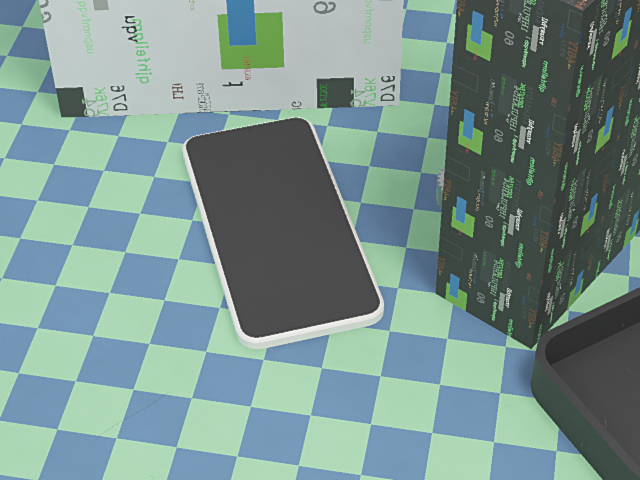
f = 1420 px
the phone near column 280, row 234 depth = 30 inches
the spot at pixel column 324, row 41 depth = 32 inches
the spot at pixel column 150, row 68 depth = 32 inches
the spot at pixel column 609, row 240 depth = 29 inches
the spot at pixel column 618, row 58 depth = 24 inches
the spot at pixel column 249, row 160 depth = 32 inches
